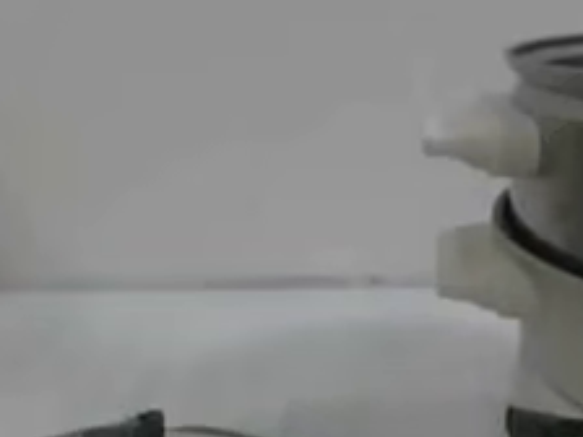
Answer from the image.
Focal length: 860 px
Prompt: What's the camera depth reading for the spot at (165,238) (inches)?
Response: roughly 29.0 in

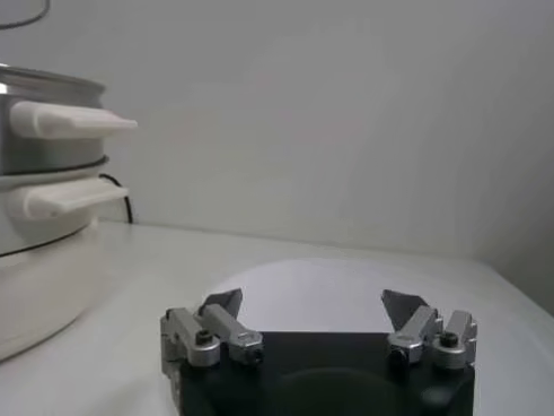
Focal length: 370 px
Prompt: What's the camera depth reading for the spot at (187,274) (inches)?
Response: roughly 19.0 in

